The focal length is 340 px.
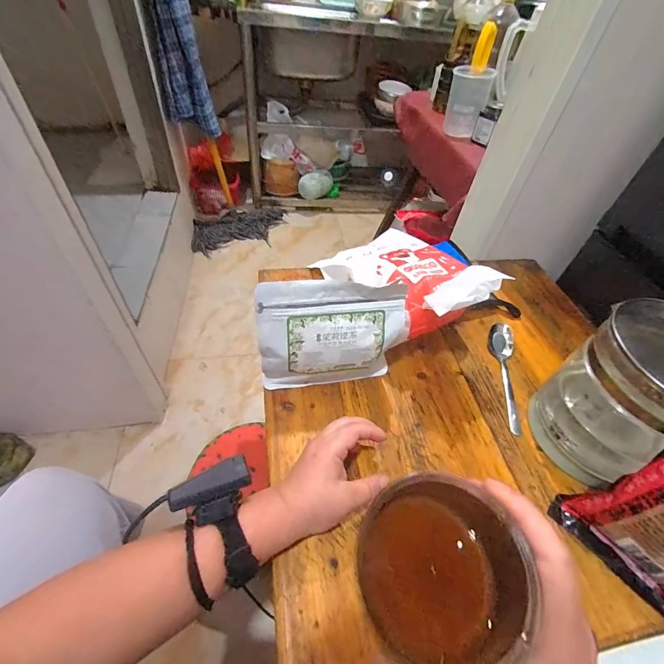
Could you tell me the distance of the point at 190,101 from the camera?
49.04 inches

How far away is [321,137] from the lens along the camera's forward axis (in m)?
1.665

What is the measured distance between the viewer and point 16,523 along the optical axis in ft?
1.339

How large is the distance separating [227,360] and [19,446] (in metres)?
0.561

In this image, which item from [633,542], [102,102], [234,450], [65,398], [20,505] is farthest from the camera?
[102,102]

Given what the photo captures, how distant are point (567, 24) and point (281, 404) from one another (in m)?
0.640

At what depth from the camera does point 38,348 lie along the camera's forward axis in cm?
93.6

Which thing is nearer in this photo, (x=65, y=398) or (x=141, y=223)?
(x=65, y=398)

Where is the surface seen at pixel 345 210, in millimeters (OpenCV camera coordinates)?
(76, -665, 1870)

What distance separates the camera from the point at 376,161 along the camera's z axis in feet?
6.042

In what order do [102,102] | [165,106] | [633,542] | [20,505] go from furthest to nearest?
[102,102]
[165,106]
[20,505]
[633,542]

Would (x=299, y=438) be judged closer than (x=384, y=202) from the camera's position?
Yes

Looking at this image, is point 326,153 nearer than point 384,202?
Yes

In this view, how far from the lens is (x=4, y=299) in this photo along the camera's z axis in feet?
2.577

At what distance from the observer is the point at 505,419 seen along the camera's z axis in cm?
45.9

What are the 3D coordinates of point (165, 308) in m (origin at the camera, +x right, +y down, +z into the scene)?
(-0.659, -0.093, 1.351)

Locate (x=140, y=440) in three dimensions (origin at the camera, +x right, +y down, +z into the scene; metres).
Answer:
(-0.524, 0.297, 0.936)

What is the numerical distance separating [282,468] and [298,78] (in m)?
1.670

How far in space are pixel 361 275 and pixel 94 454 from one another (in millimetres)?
855

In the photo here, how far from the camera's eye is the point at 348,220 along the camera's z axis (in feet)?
6.191

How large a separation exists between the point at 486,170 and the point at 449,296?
39.1 centimetres

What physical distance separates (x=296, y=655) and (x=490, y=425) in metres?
0.327

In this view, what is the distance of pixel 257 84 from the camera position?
1451 millimetres
